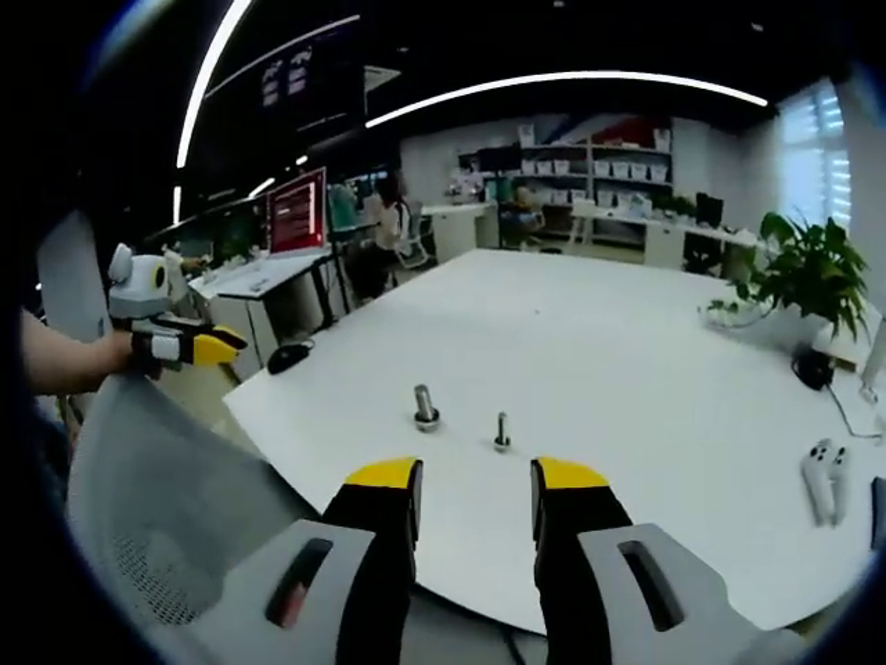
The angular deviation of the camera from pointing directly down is 63 degrees.
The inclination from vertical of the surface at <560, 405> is 90 degrees.
